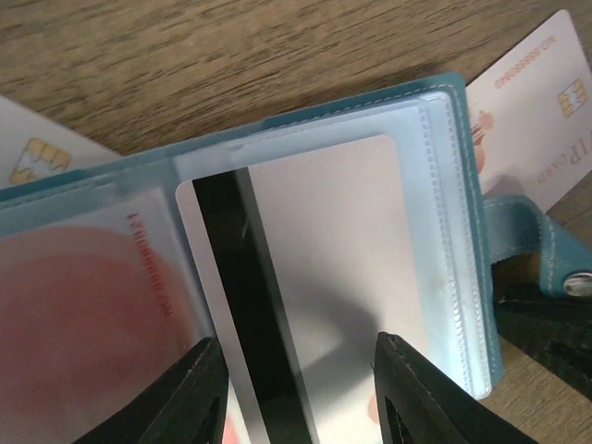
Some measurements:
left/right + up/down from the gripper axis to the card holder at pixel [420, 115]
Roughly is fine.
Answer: right by 31 mm and up by 58 mm
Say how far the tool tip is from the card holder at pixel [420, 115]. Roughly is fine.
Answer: 70 mm
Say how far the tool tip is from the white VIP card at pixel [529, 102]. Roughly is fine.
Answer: 108 mm
